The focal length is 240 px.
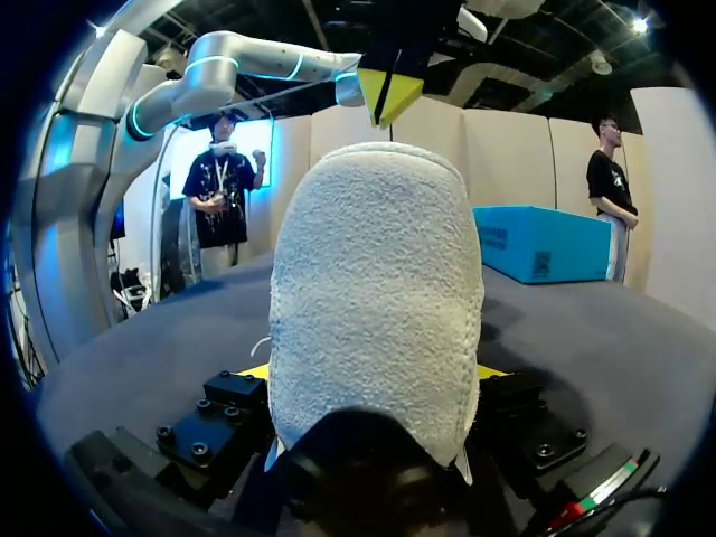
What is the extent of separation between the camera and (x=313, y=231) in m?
0.07

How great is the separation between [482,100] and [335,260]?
235.68 inches

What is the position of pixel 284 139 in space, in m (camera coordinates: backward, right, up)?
(-1.743, -0.790, 1.217)

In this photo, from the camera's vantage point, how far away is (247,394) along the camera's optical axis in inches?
2.61

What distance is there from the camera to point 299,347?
0.06 m

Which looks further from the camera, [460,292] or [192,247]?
[192,247]

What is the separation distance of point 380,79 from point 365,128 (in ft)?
5.69

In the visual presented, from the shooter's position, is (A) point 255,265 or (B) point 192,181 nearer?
(A) point 255,265

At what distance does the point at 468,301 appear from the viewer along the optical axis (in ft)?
0.22

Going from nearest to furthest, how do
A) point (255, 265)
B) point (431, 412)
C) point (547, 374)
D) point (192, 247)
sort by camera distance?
point (431, 412), point (547, 374), point (255, 265), point (192, 247)

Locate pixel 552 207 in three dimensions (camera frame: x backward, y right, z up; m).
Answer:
(-1.499, 1.503, 0.571)

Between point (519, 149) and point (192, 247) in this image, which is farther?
point (192, 247)

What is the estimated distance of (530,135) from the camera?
1395 mm

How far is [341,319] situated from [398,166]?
4.8 centimetres

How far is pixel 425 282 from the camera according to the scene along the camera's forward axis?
0.206 ft

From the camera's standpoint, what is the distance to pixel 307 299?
6.5 centimetres

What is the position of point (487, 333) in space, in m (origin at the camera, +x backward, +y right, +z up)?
(-0.210, 0.113, -0.058)

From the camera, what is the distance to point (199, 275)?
73.88 inches

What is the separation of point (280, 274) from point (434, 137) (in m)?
1.89

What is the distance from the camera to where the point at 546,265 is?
353 millimetres

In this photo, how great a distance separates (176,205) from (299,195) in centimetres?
279.3

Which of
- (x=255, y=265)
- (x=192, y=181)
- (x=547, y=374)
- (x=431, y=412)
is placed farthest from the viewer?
(x=192, y=181)

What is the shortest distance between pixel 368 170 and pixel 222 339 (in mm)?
220
